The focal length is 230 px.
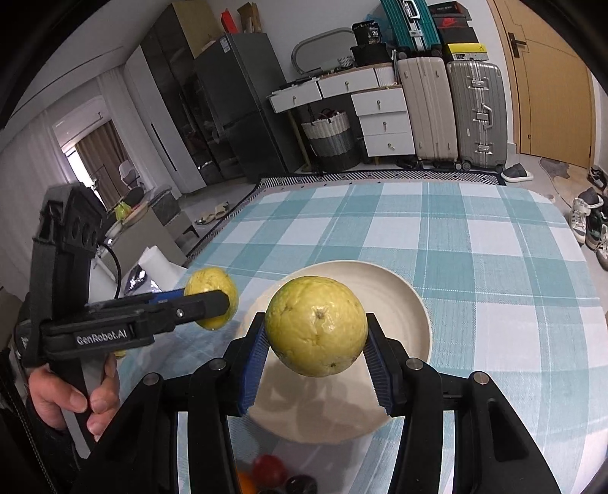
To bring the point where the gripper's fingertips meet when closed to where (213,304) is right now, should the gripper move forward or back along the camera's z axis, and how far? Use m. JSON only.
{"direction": "forward", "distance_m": 0.028}

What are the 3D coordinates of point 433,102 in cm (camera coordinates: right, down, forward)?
(70.3, -95.9, 100.8)

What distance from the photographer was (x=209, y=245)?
0.482 m

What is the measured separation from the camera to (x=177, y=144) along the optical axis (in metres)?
2.234

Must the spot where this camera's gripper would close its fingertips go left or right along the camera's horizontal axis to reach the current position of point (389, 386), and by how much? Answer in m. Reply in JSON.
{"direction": "right", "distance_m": 0.024}

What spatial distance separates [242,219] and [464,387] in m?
0.529

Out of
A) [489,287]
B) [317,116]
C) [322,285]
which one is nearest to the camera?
[322,285]

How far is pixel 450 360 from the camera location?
0.563 feet

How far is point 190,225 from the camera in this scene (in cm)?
159.6

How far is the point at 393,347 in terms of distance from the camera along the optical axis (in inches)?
3.44

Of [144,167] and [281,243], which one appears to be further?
[144,167]

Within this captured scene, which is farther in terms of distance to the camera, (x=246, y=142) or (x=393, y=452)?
(x=246, y=142)

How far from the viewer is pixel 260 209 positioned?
1.711 ft

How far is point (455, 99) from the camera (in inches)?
36.47

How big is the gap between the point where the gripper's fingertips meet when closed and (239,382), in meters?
0.065

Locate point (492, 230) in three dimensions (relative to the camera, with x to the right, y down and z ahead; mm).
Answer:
(250, -46, 256)

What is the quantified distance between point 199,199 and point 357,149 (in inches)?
76.59

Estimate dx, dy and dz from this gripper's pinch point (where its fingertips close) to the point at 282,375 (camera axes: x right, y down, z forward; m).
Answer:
(-0.033, 0.075, 0.084)

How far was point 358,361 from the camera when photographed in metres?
0.201

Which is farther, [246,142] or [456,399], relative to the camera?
[246,142]

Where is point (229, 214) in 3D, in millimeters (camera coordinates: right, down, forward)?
(-688, -389, 1761)

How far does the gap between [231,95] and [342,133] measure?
1004 millimetres

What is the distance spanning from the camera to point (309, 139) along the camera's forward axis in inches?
63.53

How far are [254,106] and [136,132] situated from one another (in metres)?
2.159

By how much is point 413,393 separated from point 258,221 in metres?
0.464

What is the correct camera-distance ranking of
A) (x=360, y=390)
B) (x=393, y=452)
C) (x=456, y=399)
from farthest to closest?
1. (x=360, y=390)
2. (x=393, y=452)
3. (x=456, y=399)

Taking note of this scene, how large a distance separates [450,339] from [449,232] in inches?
6.33
